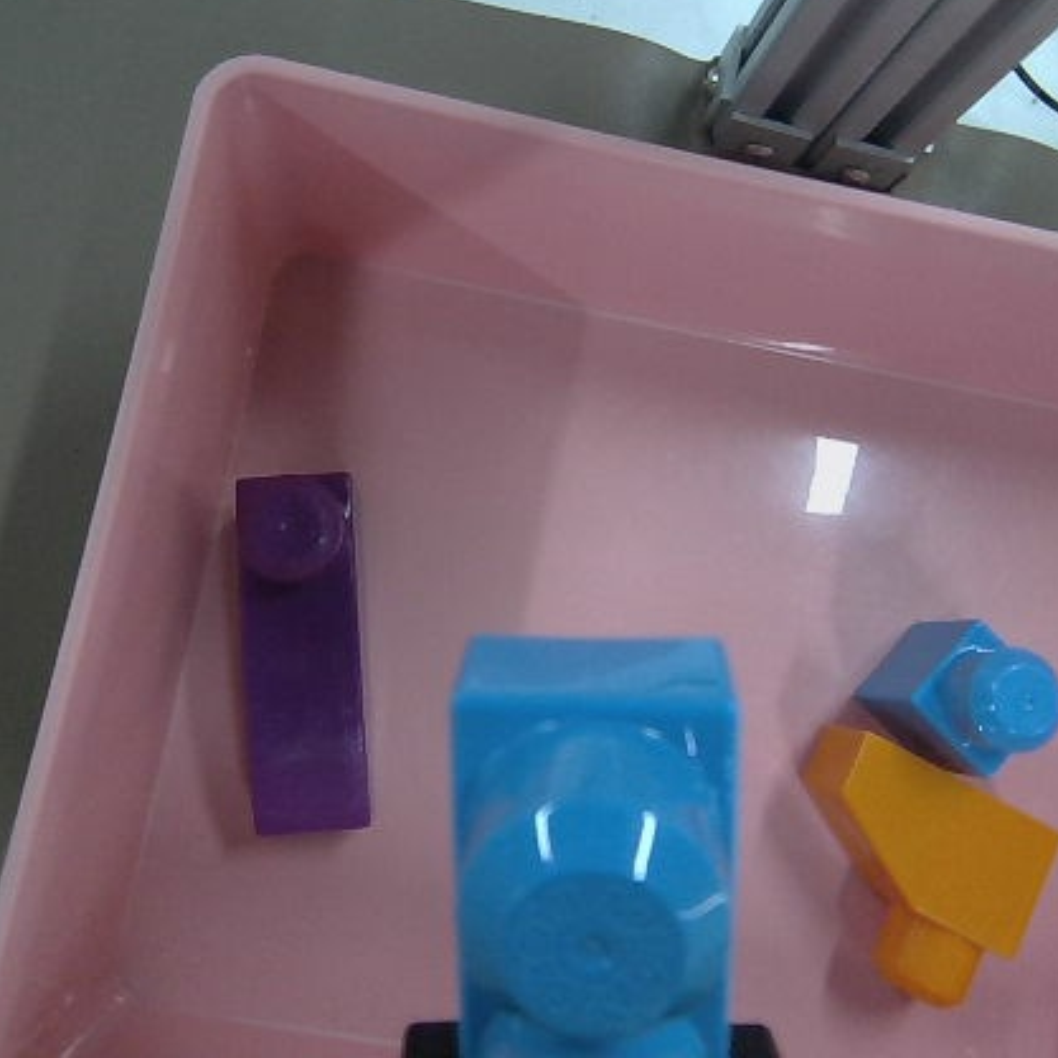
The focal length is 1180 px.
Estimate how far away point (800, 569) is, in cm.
36.7
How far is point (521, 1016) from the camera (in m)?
0.133
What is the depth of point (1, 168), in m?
0.362
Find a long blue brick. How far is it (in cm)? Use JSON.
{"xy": [594, 843], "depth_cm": 12.6}
